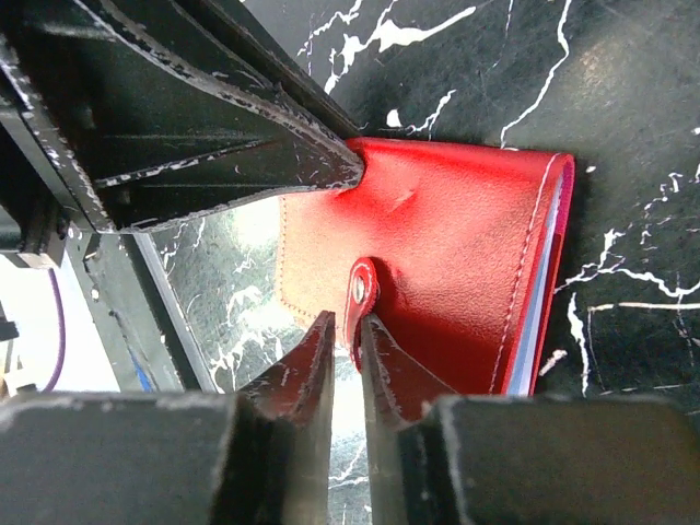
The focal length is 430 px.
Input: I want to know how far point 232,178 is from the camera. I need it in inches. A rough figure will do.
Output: 5 in
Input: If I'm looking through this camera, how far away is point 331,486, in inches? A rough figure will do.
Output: 8 in
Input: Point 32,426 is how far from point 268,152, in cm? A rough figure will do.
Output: 10 cm
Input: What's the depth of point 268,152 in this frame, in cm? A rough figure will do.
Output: 12 cm
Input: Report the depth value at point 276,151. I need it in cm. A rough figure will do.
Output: 12 cm
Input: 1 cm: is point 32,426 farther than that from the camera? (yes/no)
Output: yes
